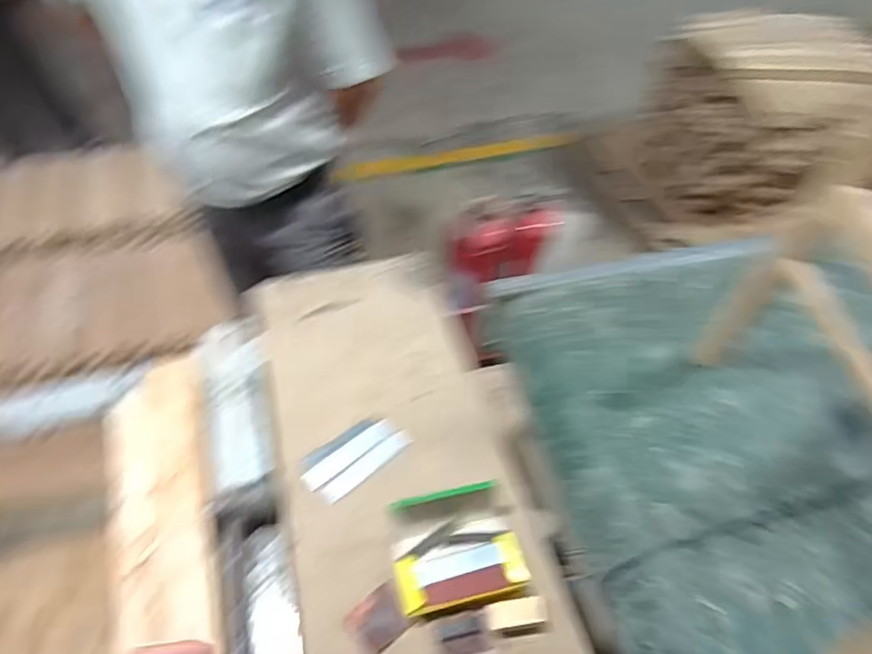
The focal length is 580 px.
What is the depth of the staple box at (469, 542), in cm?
62.1
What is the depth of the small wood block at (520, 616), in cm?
58.5
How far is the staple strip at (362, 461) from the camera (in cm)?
71.3
